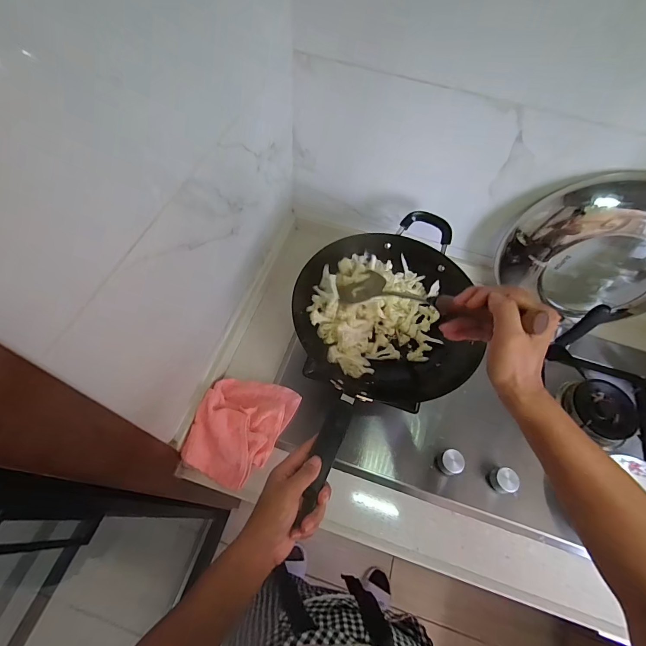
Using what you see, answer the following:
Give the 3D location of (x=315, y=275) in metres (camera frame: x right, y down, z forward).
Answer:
(-0.014, -0.083, 0.606)

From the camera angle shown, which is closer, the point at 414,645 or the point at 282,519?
the point at 282,519

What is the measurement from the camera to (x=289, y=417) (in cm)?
59.0

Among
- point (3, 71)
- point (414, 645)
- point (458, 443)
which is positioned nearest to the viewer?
point (3, 71)

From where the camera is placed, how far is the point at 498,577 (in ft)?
1.691

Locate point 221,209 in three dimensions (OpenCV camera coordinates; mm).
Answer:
(-137, -153, 467)

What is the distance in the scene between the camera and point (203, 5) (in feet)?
1.141

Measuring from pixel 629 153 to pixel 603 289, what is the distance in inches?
11.97

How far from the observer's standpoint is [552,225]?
633 millimetres

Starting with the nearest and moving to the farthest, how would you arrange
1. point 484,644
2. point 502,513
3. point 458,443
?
1. point 502,513
2. point 458,443
3. point 484,644

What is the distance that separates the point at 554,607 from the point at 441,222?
591 mm

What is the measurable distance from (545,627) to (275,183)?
4.887 feet

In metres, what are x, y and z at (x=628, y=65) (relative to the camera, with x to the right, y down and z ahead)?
(0.393, -0.331, 0.447)

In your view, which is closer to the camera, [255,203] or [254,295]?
[255,203]

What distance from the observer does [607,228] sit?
0.681m

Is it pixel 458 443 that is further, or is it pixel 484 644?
pixel 484 644

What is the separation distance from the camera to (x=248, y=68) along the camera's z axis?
0.440 metres

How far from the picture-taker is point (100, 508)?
1.571 feet

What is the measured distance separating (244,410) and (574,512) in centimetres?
45.0

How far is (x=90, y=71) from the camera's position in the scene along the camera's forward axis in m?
0.310

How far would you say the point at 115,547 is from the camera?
102.5cm

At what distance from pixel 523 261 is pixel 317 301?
1.387 ft

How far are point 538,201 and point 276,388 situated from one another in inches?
22.12
